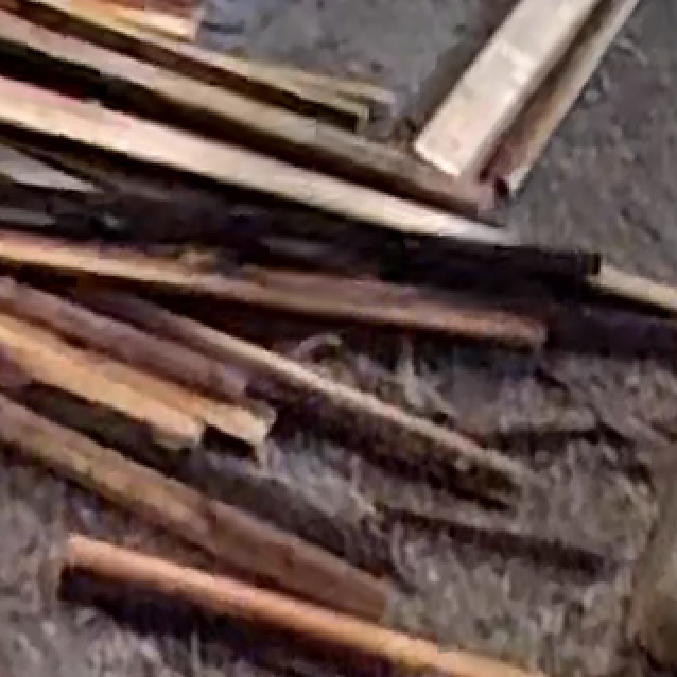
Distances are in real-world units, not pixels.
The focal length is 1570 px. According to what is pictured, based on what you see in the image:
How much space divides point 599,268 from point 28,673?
38.3 centimetres

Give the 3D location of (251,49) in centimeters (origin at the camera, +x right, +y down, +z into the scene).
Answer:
(-5.5, -18.3, 98.6)

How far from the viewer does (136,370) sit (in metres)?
0.86

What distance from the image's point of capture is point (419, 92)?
0.97m

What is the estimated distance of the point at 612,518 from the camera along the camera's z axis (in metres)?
0.89

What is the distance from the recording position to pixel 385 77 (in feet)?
3.21

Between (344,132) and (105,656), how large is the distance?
32.9cm

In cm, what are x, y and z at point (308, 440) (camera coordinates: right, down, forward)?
(-1.6, 5.6, 86.9)

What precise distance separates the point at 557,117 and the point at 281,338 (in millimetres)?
239

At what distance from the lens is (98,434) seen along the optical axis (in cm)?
84.9

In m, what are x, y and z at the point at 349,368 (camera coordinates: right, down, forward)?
(0.006, 0.017, 0.898)

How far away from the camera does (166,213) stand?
2.916 feet

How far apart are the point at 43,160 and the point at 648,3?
417 millimetres

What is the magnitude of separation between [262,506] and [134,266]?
15.2 cm

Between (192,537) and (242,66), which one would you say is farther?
(242,66)

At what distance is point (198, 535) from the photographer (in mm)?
840

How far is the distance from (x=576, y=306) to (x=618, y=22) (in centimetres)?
23.1

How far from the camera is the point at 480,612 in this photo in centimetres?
84.0

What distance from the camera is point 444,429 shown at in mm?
868
